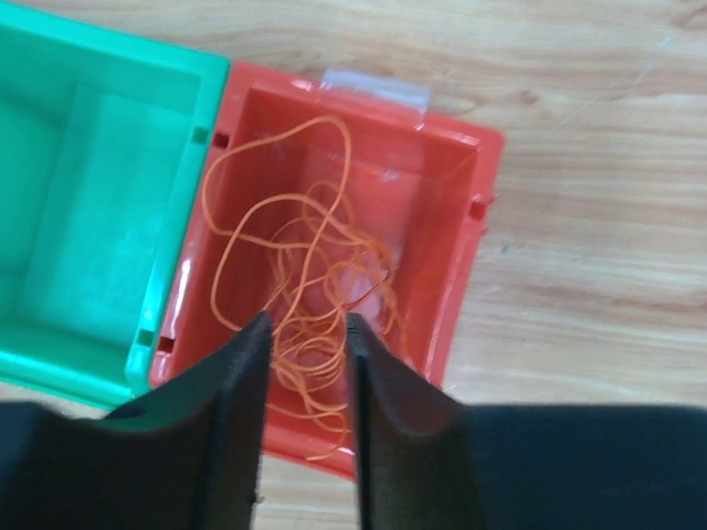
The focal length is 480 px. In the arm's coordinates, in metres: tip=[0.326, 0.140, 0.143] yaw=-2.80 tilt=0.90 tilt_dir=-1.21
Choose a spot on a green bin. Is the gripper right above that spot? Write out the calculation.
Green bin: pixel (35, 253)
Spot straight below the gripper: (325, 304)
Offset right in the picture: about -0.171 m
Offset up in the picture: about 0.029 m
Picture right, in the arm's axes = (cos(yaw), sin(yaw)) = (cos(-2.80), sin(-2.80)) = (-0.942, -0.335)
Picture up, in the arm's axes = (-sin(yaw), cos(yaw)) = (0.335, -0.942)
Move = offset right * picture right + offset up * picture up = -0.171 * (-0.942, -0.335) + 0.029 * (0.335, -0.942) = (0.171, 0.030) m
New position = tip + move = (0.326, 0.140) + (0.171, 0.030) = (0.497, 0.170) m
Distance to move = sqrt(0.171^2 + 0.030^2) = 0.174 m
Lined up (within 0.02 m)? 0.174 >= 0.02, so no
